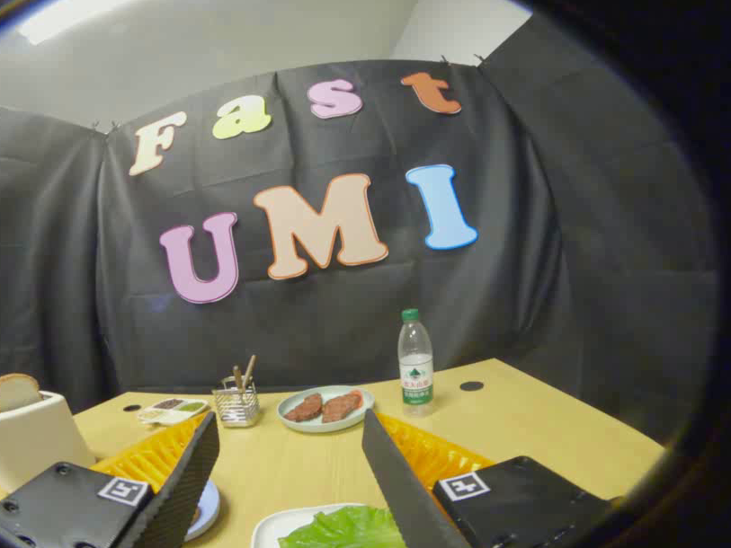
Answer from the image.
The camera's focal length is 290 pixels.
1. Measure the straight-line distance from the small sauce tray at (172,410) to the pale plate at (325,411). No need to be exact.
411 millimetres
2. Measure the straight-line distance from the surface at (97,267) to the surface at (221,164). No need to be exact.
692 millimetres
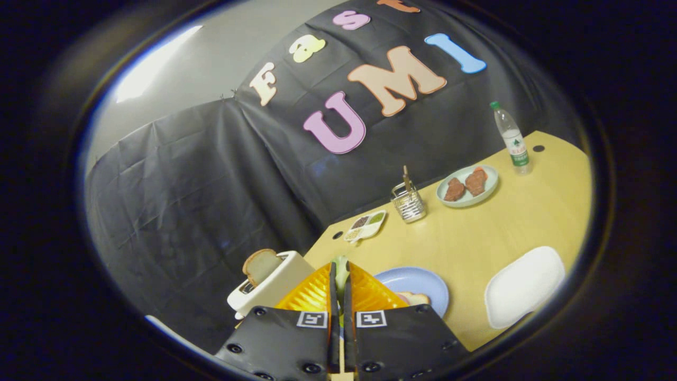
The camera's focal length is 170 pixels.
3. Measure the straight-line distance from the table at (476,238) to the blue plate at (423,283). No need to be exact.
157 millimetres
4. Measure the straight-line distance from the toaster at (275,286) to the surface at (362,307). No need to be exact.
266 millimetres
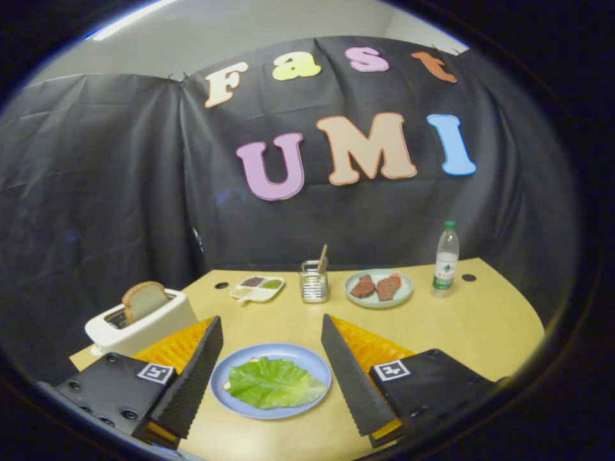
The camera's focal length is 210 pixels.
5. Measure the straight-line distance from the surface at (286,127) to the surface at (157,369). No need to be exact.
982 millimetres
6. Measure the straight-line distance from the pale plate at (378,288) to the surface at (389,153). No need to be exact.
590 millimetres
